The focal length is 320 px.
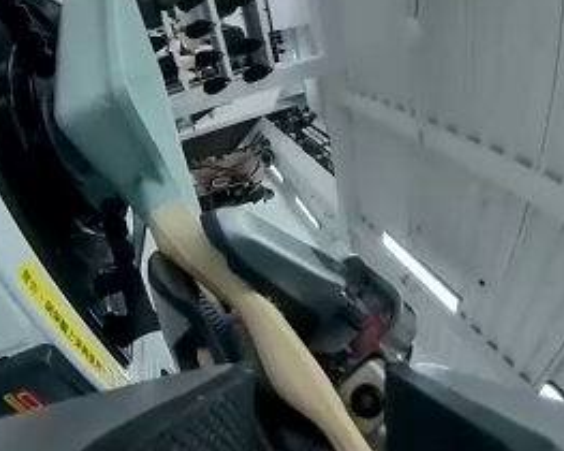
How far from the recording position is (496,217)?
7.574 ft

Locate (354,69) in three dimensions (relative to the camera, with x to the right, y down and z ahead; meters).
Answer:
(0.827, -1.811, 3.470)

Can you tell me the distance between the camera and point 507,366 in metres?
2.69

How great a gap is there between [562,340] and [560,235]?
0.93m

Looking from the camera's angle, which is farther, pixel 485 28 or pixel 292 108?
pixel 292 108

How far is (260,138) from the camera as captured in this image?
245.65 inches

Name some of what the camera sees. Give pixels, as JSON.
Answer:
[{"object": "pan", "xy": [106, 84]}]

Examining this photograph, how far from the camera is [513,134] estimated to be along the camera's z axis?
6.077 feet

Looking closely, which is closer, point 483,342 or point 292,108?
point 483,342

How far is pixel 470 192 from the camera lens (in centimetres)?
250.3

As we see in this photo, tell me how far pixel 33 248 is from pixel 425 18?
289.1cm

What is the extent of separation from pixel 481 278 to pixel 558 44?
214.7cm

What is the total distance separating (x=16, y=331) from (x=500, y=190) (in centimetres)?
273.3

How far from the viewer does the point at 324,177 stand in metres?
5.38

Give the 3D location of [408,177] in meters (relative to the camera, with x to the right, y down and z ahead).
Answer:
(1.371, -0.525, 3.336)

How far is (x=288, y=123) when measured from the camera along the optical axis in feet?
20.31

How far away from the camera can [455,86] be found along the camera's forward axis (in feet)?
7.17

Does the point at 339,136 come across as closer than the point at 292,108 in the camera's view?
Yes
